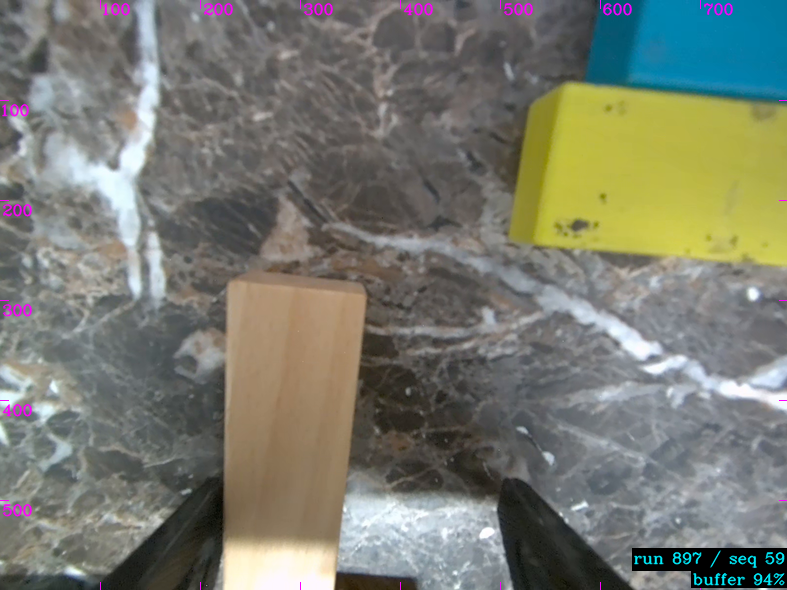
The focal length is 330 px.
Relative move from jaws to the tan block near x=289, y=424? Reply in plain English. 0.7 inches left, 1.2 inches up and 0.2 inches back in the gripper frame.
